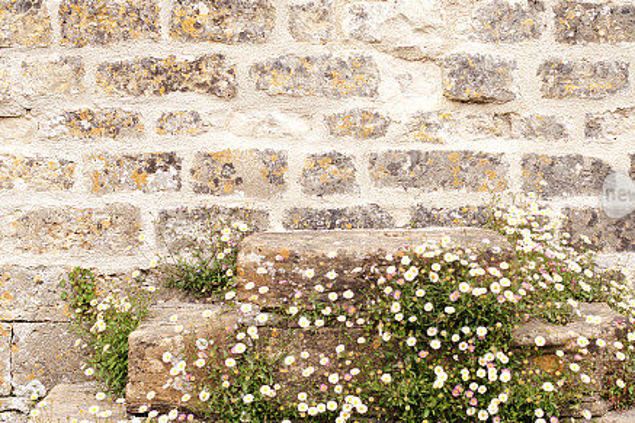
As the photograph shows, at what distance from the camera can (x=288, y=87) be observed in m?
3.33

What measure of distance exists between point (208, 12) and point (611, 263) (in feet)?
6.08

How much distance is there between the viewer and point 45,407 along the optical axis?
2.90 m

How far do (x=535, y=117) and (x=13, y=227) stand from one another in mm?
2066

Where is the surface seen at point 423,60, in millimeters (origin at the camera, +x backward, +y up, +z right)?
(-3350, 592, 416)

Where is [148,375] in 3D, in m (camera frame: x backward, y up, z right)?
(-2.75, -0.52, -0.53)

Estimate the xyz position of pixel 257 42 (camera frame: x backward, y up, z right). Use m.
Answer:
(-3.33, 0.65, -0.23)

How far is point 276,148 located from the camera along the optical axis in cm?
334

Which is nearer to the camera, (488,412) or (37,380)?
(488,412)

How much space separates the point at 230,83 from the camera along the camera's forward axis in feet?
10.9

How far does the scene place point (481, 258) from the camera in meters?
2.75

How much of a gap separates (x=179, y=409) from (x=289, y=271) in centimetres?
56

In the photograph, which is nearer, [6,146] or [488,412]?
[488,412]

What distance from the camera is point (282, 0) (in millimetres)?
3325

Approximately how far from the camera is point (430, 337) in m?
2.66

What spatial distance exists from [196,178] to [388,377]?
1.20 m

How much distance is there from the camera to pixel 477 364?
2.62m

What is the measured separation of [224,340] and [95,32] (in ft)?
4.45

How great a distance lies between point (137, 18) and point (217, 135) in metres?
0.55

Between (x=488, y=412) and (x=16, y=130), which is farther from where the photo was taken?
(x=16, y=130)

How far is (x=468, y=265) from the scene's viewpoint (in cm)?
269
